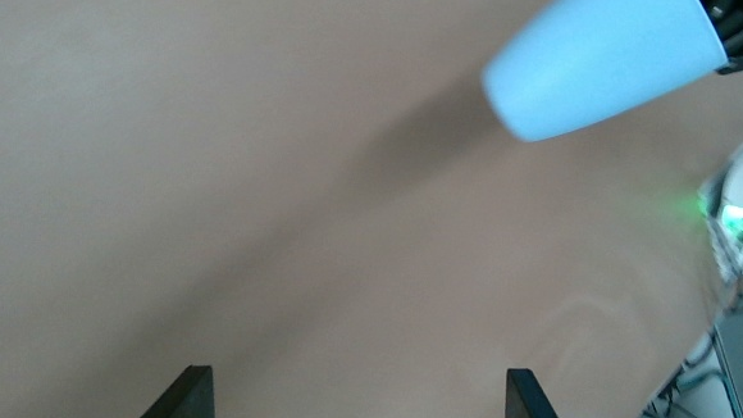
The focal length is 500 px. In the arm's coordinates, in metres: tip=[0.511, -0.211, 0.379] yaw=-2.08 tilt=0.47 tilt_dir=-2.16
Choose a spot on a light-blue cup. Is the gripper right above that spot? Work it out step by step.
Light-blue cup: at (627, 36)
Where the gripper would land: (212, 212)
Error right in the picture ≈ 0.216 m
Error up in the picture ≈ 0.137 m
Picture right, in the arm's axes = (cos(yaw), sin(yaw)) = (cos(-2.08), sin(-2.08)) = (-0.487, -0.873)
Picture up, in the arm's axes = (-sin(yaw), cos(yaw)) = (0.873, -0.487)
Move = error right × picture right + error up × picture up = 0.216 × (-0.487, -0.873) + 0.137 × (0.873, -0.487) = (0.014, -0.255) m
Target = tip + move = (0.511, -0.211) + (0.014, -0.255) = (0.525, -0.466) m
Distance to move = √(0.014² + (-0.255)²) = 0.255 m
Lined up (within 0.02 m)? 0.255 ≥ 0.02, so no
